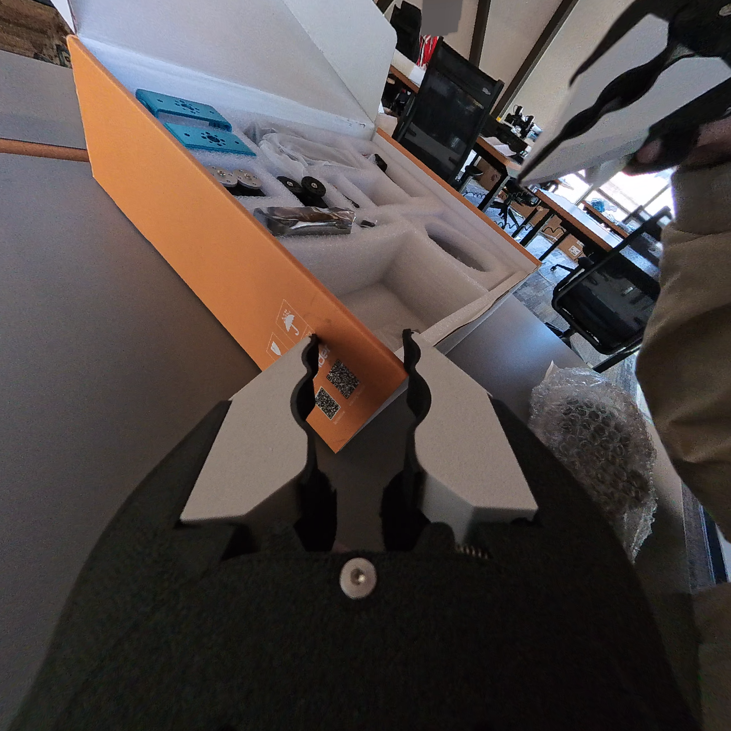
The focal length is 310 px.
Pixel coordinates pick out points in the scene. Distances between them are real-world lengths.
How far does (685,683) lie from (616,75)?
0.393 m

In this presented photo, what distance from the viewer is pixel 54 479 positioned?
0.419 feet

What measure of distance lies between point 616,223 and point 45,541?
4.112m

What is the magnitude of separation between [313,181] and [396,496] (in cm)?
25.2

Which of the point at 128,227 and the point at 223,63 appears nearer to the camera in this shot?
the point at 128,227

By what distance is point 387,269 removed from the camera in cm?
31.3

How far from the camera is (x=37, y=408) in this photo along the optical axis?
0.139m

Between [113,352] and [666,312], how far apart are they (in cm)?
41.3

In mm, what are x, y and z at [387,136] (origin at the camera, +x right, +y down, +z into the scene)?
(29, -310, 415)

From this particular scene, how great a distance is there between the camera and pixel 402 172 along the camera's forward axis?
39.9 cm

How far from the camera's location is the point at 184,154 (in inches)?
6.34

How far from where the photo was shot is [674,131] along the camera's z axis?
177 mm

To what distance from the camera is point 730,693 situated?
20.0cm

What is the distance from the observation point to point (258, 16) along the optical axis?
34.7cm

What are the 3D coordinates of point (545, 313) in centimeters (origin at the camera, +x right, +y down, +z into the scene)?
(166.4, -48.4, 283.7)

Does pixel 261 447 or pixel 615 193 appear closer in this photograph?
pixel 261 447

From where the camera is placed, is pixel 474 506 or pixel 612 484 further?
pixel 612 484
